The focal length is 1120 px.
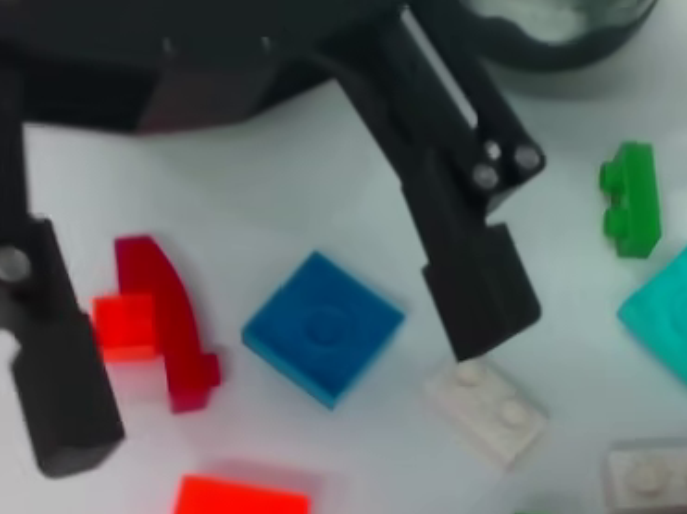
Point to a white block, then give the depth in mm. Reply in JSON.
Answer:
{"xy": [484, 411], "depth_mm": 303}

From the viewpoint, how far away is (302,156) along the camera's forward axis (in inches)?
13.33

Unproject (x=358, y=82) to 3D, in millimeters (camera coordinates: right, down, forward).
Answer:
(3, -32, 205)

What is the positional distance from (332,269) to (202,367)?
1.75 inches

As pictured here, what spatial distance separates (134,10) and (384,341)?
0.481 feet

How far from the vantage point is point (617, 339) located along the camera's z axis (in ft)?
1.04

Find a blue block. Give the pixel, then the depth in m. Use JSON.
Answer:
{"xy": [323, 326], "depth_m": 0.301}

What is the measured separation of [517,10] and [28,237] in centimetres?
19.9

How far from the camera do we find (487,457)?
0.30 meters

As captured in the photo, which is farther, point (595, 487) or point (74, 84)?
point (595, 487)

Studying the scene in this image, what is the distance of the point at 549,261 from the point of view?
32.7 centimetres

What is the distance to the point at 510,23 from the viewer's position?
331mm

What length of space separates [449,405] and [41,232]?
160mm

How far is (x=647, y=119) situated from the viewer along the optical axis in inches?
13.86

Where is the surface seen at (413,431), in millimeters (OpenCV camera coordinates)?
(19, 47, 302)

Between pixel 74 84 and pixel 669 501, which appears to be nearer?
pixel 74 84

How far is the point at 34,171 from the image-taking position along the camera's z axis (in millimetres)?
330

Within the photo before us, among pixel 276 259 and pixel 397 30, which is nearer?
pixel 397 30

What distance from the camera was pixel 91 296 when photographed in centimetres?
31.4
